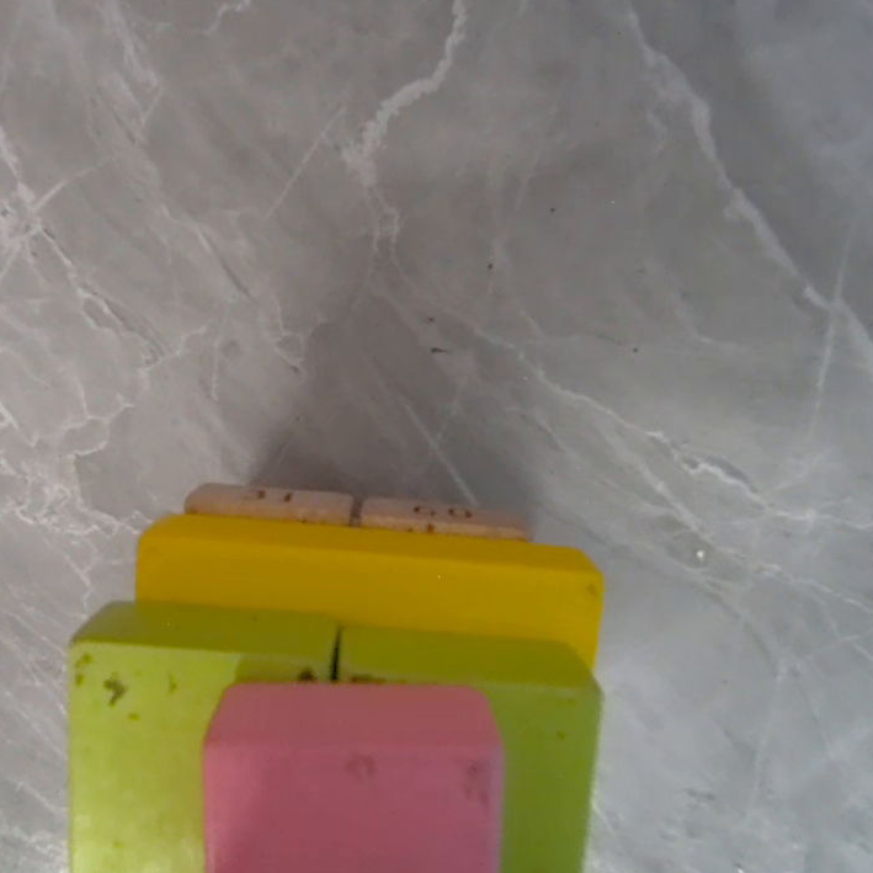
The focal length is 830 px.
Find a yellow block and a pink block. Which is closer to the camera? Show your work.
Yellow block: at (366, 576), depth ~ 10.6 cm
Pink block: at (349, 777), depth ~ 7.6 cm
Depths: 7.6 < 10.6
Answer: pink block
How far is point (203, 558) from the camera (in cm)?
10.7
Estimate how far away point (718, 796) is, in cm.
17.2
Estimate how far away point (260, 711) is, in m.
0.080
